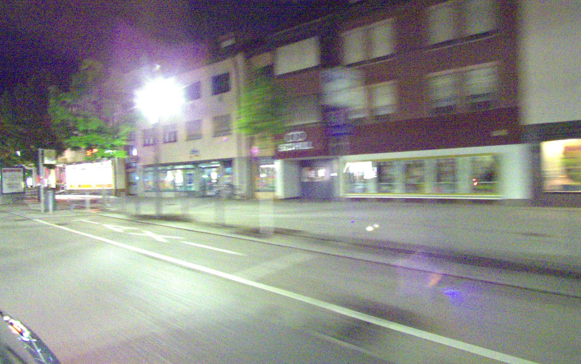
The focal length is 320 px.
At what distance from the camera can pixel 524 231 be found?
8393mm

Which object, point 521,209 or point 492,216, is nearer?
point 492,216

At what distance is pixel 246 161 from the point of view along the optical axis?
68.4ft

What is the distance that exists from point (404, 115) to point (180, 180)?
54.9 ft

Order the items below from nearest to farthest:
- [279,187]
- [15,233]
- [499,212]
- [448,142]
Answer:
[15,233]
[499,212]
[448,142]
[279,187]

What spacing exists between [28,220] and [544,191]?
68.5ft

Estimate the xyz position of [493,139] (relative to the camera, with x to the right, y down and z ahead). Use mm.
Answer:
(8159, -1654, 13069)

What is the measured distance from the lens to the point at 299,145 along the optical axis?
55.7ft

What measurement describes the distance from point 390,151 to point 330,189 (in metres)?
5.10

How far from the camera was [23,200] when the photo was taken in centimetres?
2331

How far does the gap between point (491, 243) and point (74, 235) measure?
423 inches

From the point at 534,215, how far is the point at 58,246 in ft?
45.1

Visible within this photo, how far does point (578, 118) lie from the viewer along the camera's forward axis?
11.7m

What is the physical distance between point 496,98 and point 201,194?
19856 millimetres

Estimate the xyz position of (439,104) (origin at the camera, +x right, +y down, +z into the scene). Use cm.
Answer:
(661, -335, 1439)

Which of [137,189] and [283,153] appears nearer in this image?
[283,153]

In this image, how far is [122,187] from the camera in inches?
1167

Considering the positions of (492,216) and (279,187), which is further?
(279,187)

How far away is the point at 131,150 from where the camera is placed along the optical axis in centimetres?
2935

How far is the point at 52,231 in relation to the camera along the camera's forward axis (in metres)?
10.2

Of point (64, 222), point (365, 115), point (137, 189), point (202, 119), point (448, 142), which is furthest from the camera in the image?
point (137, 189)

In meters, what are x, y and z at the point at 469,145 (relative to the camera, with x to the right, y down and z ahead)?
(7.47, -1.47, 13.59)

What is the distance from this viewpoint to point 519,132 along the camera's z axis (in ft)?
41.2
